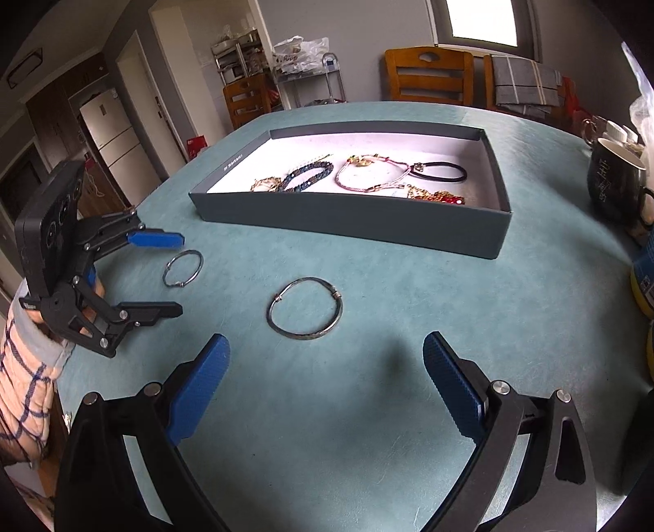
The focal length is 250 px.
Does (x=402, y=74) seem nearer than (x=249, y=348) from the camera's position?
No

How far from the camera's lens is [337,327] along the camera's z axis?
0.146m

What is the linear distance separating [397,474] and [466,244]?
0.474ft

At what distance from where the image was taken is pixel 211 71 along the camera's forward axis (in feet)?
5.683

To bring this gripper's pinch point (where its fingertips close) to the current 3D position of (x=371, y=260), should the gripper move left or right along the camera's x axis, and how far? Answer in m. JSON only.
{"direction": "right", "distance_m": 0.032}

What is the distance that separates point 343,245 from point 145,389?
16.1 centimetres

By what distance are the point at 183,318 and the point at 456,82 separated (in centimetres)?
125.3

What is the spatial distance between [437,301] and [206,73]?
2771 mm

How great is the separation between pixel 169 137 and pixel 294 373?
3617 millimetres

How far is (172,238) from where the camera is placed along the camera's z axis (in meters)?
0.214

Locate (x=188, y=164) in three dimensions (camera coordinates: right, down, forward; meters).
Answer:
(-0.314, -0.241, 0.485)

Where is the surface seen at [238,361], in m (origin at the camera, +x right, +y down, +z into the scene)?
(-0.054, 0.058, 0.144)

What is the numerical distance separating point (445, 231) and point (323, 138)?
0.231 meters

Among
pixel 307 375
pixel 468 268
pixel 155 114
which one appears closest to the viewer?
pixel 307 375

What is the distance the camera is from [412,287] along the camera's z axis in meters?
0.153

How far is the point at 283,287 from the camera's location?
176mm

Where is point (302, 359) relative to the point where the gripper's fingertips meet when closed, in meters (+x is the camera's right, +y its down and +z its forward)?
(-0.014, 0.015, 0.007)

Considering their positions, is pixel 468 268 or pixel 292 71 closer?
pixel 468 268

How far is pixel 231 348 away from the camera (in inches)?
5.95

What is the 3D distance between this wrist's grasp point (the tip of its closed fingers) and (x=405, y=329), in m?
0.045

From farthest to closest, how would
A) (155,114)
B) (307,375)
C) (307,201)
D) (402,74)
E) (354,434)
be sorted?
(155,114) > (402,74) > (307,201) > (307,375) > (354,434)

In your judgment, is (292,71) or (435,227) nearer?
(435,227)

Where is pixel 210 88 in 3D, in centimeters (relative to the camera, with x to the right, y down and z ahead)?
(-112.7, -178.2, 183.1)

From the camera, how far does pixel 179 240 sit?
0.723 feet

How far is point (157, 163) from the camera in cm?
260.2

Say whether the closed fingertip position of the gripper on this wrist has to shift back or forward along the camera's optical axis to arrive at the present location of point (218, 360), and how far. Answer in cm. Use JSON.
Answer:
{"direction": "back", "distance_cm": 3.1}

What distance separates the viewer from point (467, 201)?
0.632 ft
